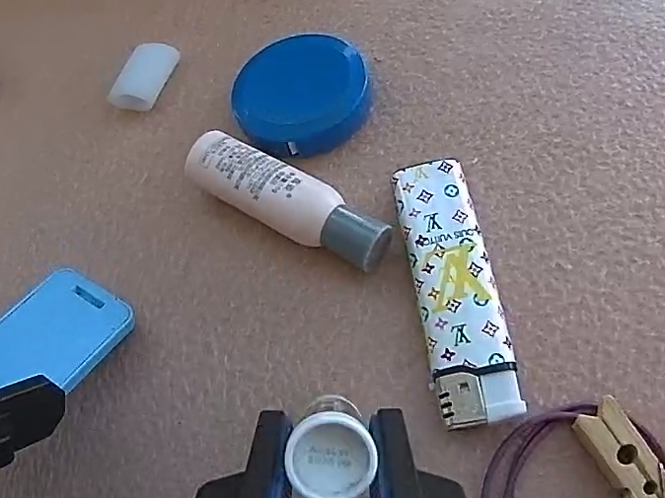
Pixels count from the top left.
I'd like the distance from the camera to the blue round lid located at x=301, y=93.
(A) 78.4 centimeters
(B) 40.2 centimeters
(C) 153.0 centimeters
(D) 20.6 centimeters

(D) 20.6 centimeters

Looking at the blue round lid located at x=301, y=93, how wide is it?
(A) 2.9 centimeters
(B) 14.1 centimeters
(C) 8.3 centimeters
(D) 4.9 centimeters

(D) 4.9 centimeters

